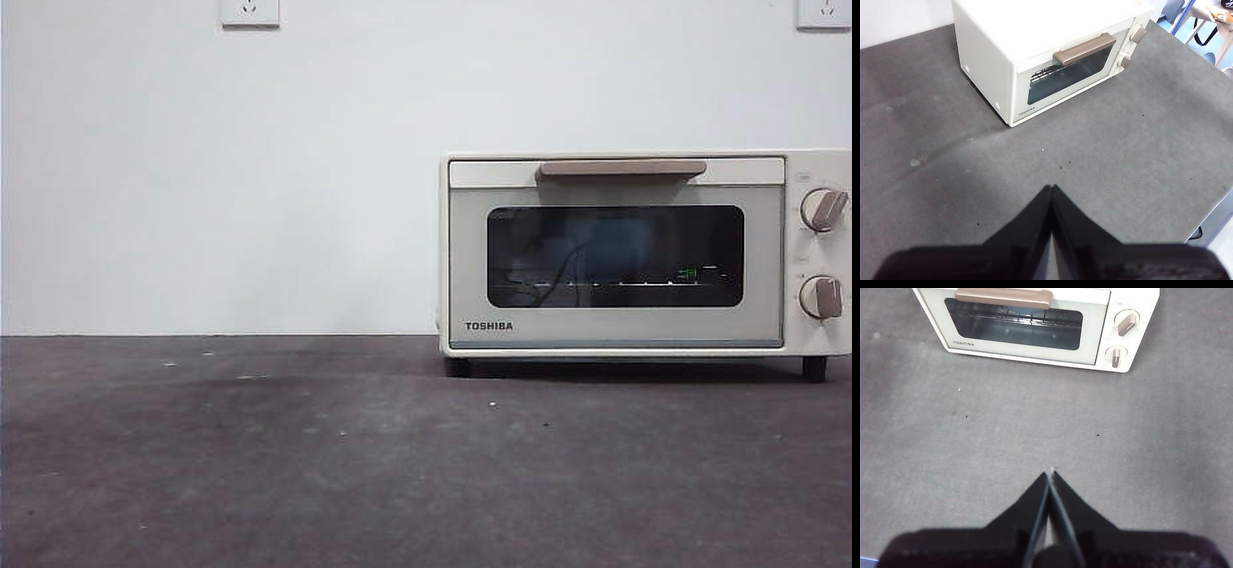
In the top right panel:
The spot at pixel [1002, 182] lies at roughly 20 inches from the camera.
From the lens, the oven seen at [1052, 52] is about 18 inches away.
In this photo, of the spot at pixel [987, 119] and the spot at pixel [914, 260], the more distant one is the spot at pixel [987, 119].
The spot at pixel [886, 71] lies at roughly 24 inches from the camera.
